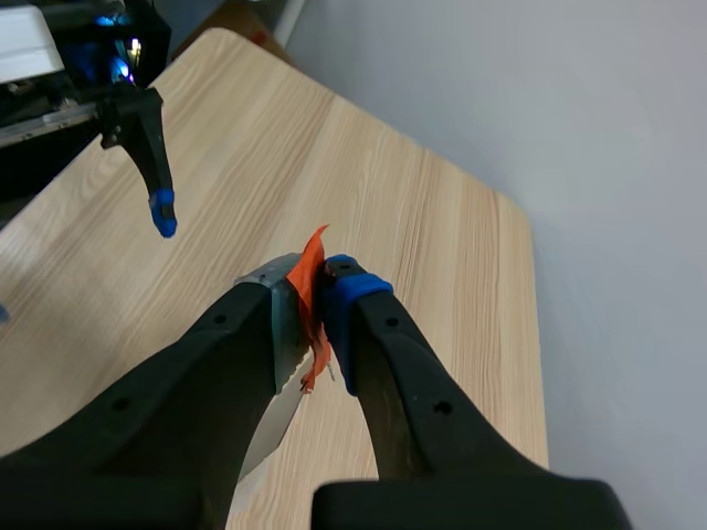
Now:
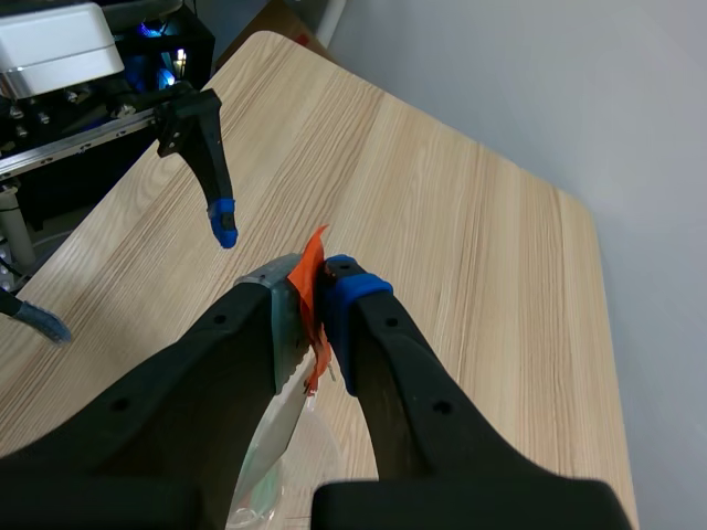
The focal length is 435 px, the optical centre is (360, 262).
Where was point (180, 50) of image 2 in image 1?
[135, 39]
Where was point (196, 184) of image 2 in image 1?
[140, 176]
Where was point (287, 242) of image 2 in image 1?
[234, 235]
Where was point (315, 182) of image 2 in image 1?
[263, 178]
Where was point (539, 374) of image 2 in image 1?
[470, 363]
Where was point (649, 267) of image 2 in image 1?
[576, 268]
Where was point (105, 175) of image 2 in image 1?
[51, 163]
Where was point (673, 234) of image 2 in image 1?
[597, 238]
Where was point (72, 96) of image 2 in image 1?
[13, 88]
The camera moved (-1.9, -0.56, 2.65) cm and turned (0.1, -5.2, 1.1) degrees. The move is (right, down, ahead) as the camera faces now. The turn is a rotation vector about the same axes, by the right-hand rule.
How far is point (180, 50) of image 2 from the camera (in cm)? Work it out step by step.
Match in image 1: (135, 39)
Lens distortion: small
Without the rotation = (135, 39) rotated by (-0.1, 5.2, -1.1) degrees = (179, 53)
Parallax in y = 53 - 50 = 3 px, too small to triangulate
Depth by eye ≈ 99.7 cm
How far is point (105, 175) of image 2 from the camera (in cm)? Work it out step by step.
Match in image 1: (51, 163)
Lens distortion: small
Without the rotation = (51, 163) rotated by (-0.1, 5.2, -1.1) degrees = (105, 175)
Parallax in x = 105 - 105 = 0 px, too small to triangulate
Depth by eye ≈ 108.4 cm
